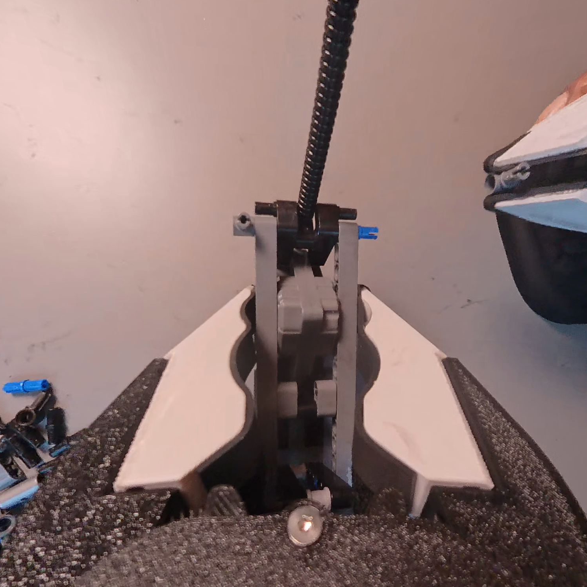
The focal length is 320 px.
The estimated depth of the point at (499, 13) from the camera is 22.1 centimeters.
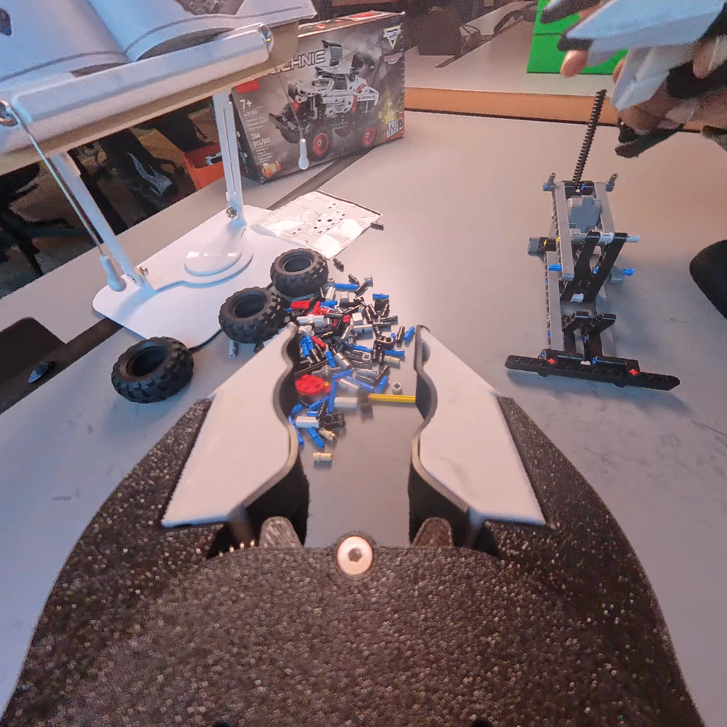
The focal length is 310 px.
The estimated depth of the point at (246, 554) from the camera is 5.2 centimeters.
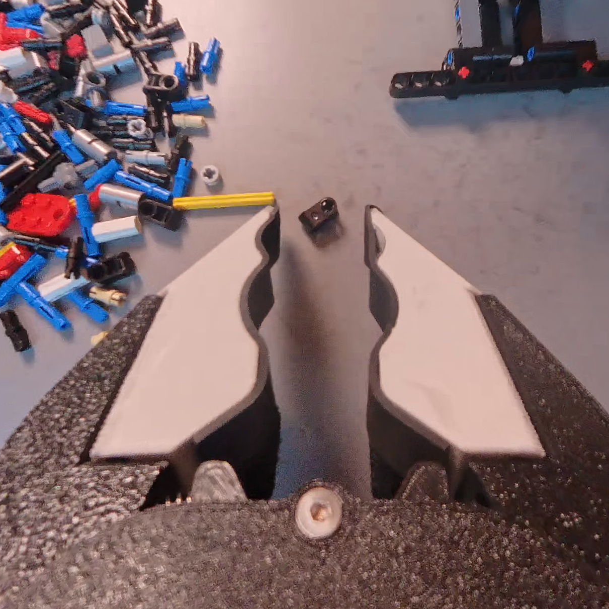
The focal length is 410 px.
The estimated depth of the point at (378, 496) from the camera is 15.2 centimeters.
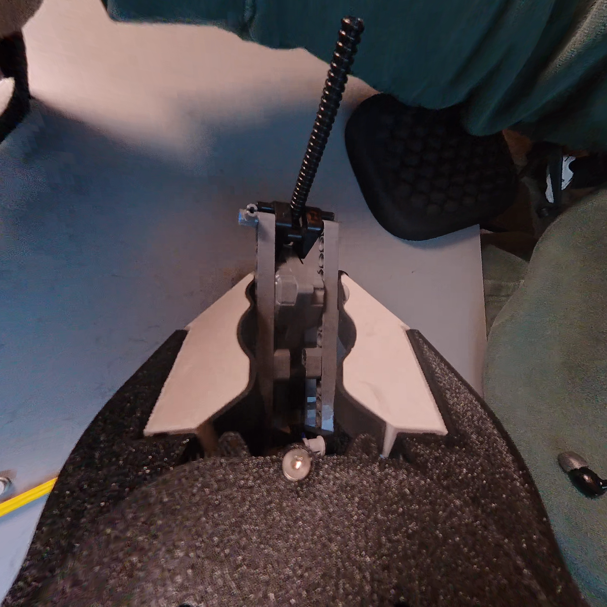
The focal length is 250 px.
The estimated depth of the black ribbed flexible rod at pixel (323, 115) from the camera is 9.1 centimeters.
